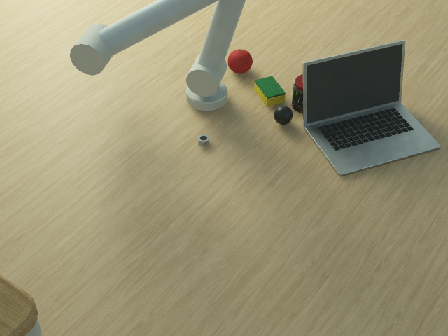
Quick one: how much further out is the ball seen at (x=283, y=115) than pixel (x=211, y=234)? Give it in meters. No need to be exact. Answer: 0.3
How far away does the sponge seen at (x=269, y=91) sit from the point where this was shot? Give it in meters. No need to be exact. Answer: 2.2
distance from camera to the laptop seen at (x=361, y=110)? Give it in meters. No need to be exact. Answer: 2.1
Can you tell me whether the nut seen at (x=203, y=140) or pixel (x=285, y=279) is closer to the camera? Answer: pixel (x=285, y=279)
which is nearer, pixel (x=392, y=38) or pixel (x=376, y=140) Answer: pixel (x=376, y=140)
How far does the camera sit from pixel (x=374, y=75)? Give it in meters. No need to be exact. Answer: 2.1
